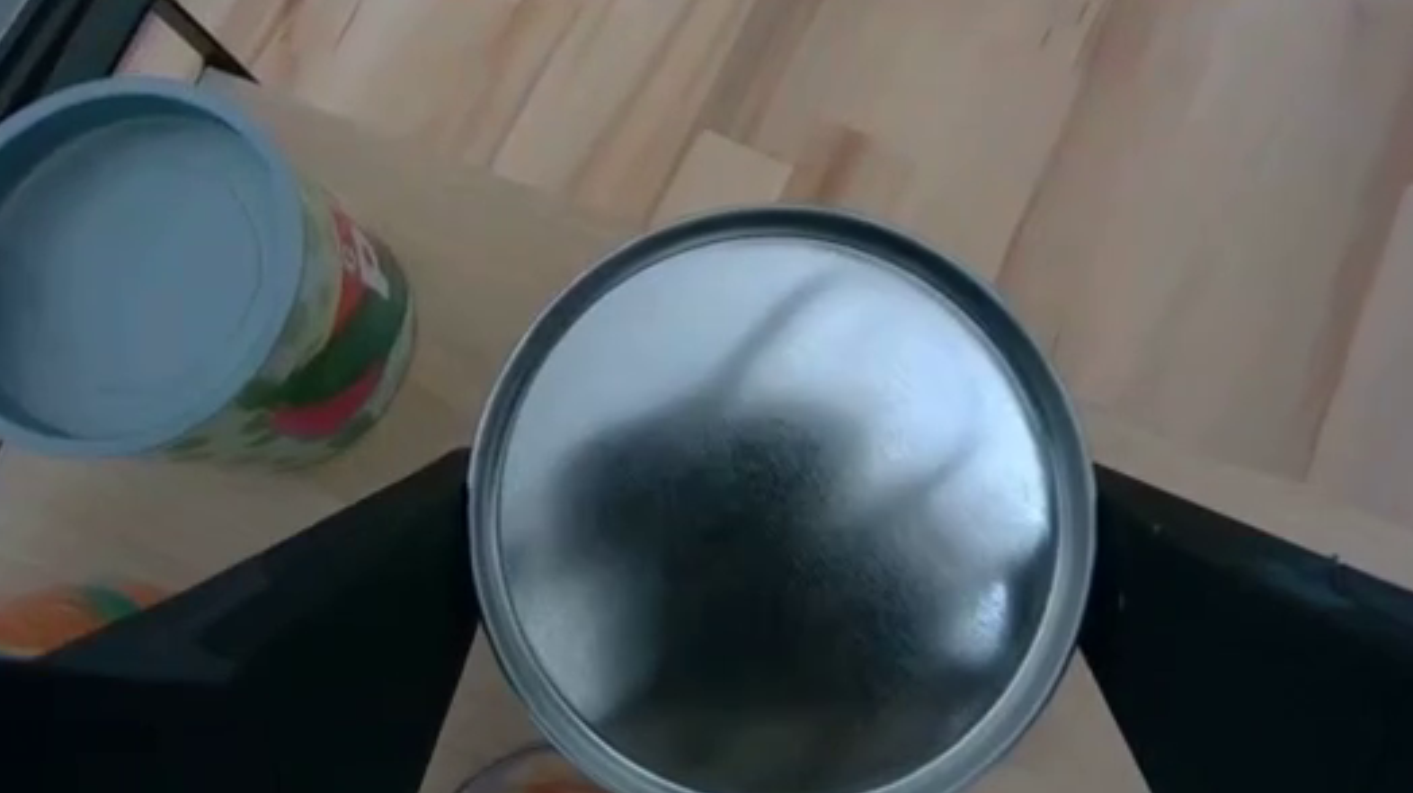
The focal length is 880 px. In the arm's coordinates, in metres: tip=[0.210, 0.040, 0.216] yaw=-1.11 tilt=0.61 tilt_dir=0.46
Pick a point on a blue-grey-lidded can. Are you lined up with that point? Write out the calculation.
Blue-grey-lidded can: at (141, 276)
Going straight down, the gripper lands at: (787, 501)
Offset right in the image ~ -0.104 m
Offset up in the image ~ 0.040 m
Image right, in the arm's axes = (cos(yaw), sin(yaw)) = (cos(-1.11), sin(-1.11)) = (0.445, -0.896)
Image up, in the arm's axes = (-sin(yaw), cos(yaw)) = (0.896, 0.445)
Move = offset right * image right + offset up * image up = -0.104 * (0.445, -0.896) + 0.040 * (0.896, 0.445) = (-0.010, 0.111) m
Goal = tip + move = (0.210, 0.040) + (-0.010, 0.111) = (0.200, 0.151) m
Length of the move = sqrt((-0.010)**2 + 0.111**2) = 0.111 m
Lined up (within 0.02 m)? 0.111 >= 0.02, so no
